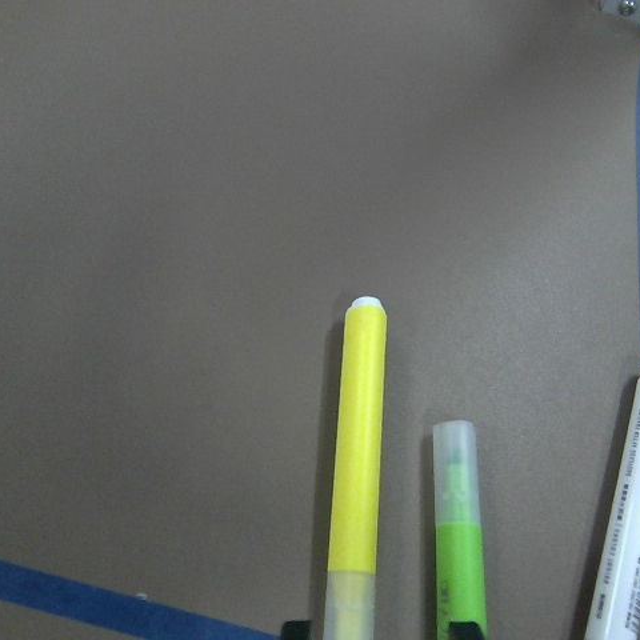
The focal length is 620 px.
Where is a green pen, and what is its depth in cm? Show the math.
Location: (460, 546)
Edge pixels: (435, 531), (481, 529)
Apparent span = sqrt((481 - 435)^2 + (531 - 529)^2) = 46 px
Physical span: about 1.5 cm
Depth = focal length * physical span / apparent span = 620 * 1.5 / 46 = 20.2 cm
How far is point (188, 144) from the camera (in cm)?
26.9
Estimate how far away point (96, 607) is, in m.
0.182
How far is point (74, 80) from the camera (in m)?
0.274
